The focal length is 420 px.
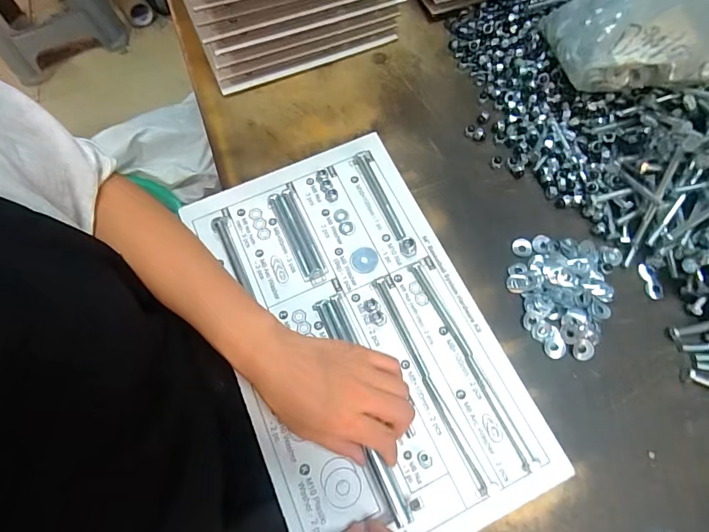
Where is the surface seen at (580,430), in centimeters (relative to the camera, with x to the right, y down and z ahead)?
(20.3, 14.8, 37.1)

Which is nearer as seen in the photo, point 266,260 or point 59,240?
point 59,240

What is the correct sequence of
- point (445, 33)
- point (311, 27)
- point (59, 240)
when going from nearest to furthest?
point (59, 240) < point (311, 27) < point (445, 33)

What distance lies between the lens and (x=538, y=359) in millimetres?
395

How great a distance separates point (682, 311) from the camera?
0.404m

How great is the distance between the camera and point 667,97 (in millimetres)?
417

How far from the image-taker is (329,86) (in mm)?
529

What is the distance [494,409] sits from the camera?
378 millimetres

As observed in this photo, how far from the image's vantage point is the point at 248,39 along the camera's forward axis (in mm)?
473

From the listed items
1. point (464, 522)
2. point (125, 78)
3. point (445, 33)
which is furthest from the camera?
point (125, 78)

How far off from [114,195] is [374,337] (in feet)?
0.855

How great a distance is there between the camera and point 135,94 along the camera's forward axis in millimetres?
1594

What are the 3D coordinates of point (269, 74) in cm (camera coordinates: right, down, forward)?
(-10.6, -24.0, 52.3)

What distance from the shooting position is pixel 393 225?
44.7 centimetres

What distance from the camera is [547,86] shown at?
1.554 ft

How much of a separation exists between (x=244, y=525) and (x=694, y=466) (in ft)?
1.327

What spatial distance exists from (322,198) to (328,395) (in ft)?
0.751

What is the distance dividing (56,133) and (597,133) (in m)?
0.502

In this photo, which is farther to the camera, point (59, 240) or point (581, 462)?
point (581, 462)

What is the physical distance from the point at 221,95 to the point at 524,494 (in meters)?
0.539

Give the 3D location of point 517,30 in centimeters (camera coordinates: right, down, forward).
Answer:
(20.4, -29.3, 51.1)

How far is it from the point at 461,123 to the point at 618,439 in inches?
14.30

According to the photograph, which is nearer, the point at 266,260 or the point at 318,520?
the point at 318,520
